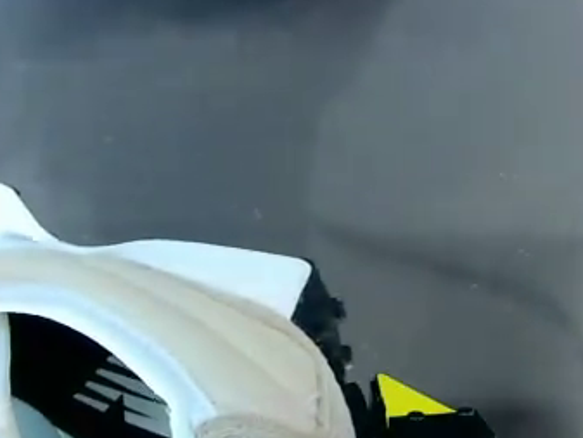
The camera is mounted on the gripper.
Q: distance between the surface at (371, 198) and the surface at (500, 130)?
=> 101 millimeters
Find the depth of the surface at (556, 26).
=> 199 millimeters
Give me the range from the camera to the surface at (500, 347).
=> 222 millimeters
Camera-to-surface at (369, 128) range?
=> 205 millimeters
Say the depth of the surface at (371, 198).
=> 209 millimeters
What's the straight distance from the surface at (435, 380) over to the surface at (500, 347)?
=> 56 millimeters
